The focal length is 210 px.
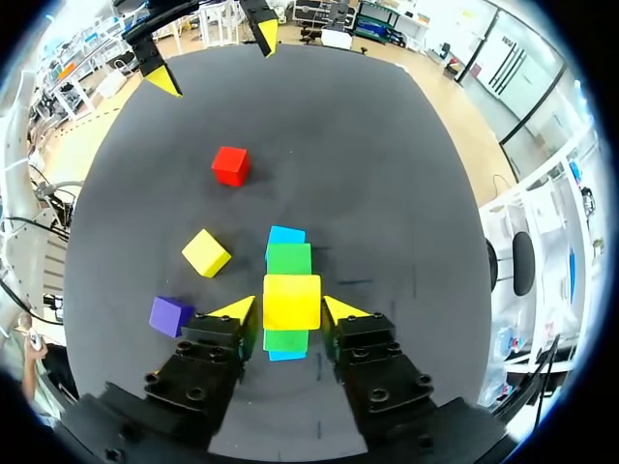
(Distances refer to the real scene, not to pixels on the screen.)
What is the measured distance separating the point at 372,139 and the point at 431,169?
106 mm

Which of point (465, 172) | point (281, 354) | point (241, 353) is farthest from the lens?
point (465, 172)

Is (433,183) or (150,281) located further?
(433,183)

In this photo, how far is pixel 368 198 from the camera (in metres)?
0.228

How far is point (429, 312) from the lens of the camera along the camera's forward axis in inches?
7.39

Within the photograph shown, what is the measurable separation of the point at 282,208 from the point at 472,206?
0.310m

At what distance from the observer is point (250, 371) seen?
15.6cm

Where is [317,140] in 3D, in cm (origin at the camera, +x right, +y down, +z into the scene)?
(2.7, -11.0, 25.0)

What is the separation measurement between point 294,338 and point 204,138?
255mm

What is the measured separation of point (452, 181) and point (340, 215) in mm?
218

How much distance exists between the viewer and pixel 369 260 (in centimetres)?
20.3

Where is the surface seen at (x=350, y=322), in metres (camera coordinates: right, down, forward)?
(0.023, 0.042, 0.079)

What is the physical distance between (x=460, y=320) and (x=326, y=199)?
0.808ft

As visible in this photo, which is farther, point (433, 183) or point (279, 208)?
point (433, 183)

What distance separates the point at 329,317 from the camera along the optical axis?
95 mm

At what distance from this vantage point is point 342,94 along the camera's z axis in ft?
0.966

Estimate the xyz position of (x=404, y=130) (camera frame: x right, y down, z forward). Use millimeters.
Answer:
(179, -157, 280)

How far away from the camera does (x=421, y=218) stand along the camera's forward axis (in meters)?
0.227

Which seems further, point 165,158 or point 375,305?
point 165,158

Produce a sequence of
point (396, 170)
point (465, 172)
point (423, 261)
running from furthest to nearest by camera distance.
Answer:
1. point (465, 172)
2. point (396, 170)
3. point (423, 261)

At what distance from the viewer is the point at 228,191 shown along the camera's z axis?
21.5cm

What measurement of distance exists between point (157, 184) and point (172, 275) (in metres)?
0.117

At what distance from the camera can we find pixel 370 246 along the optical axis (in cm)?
20.8
